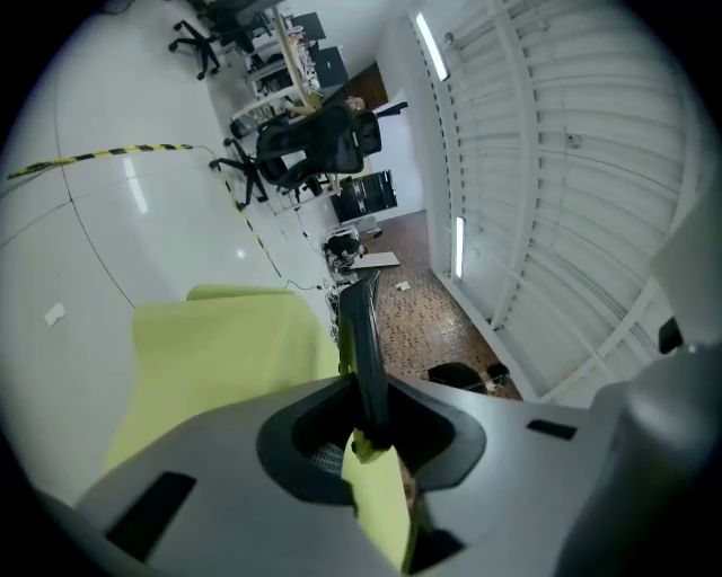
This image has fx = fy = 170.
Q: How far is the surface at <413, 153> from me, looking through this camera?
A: Around 18.6 ft.
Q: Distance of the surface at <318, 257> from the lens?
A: Around 9.7 ft.
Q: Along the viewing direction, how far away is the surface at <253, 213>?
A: Around 4.2 ft.
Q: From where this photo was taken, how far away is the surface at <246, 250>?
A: Around 3.7 ft.
